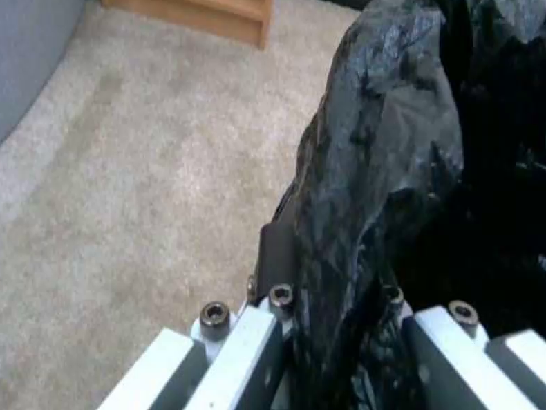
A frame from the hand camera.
Question: Quick one: depth of the point at x=491, y=21? Use mm. A rough figure will do. Return JSON.
Answer: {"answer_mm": 148}

Question: Which one is less deep in the scene, the point at x=318, y=261 or the point at x=159, y=249? Return JSON.
Answer: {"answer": "point at x=318, y=261"}

Question: Between the point at x=532, y=363 and the point at x=491, y=21, what's the distance? Use mm. A rough figure will do. Return JSON.
Answer: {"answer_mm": 120}

Question: For the point at x=332, y=348 and the point at x=157, y=291, which is farther from the camera? Return JSON.
Answer: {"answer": "point at x=157, y=291"}

Question: From the camera, how far is the point at x=194, y=205? Use mm. A rough figure will do. Return JSON.
Answer: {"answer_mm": 564}

Question: Please report the distance between the lens and the point at x=532, y=363. Use mm. A rough figure will do. Return JSON.
Answer: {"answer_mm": 77}

